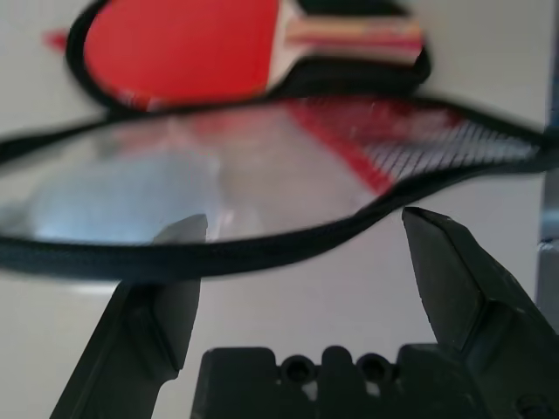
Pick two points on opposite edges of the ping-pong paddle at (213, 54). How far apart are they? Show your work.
Physical size ≈ 25.9 cm
Edges: (84, 54), (417, 54)
Size in pixels = 417 − 84 = 333 px
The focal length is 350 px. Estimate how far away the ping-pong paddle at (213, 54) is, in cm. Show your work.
Distance = focal length × physical size ÷ size in pixels = 350 × 25.9 ÷ 333 = 27.2 cm
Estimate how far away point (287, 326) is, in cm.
17.5
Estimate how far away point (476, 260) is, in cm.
8.4
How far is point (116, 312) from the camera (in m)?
0.076
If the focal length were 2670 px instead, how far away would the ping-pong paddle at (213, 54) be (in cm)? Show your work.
Distance = focal length × physical size ÷ size in pixels = 2670 × 25.9 ÷ 333 = 207.7 cm
